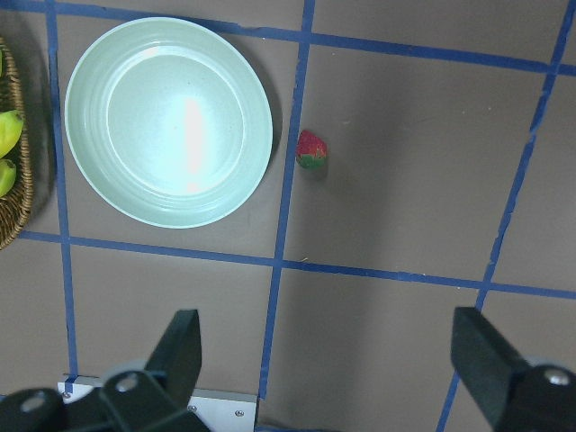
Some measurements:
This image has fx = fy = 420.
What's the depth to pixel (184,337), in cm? 12.4 cm
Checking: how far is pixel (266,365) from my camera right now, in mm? 520 mm
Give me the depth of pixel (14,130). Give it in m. 0.371 m
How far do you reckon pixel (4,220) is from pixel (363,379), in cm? 44.3 cm
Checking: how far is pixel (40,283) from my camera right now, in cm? 48.5 cm
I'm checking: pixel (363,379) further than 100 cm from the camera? nope
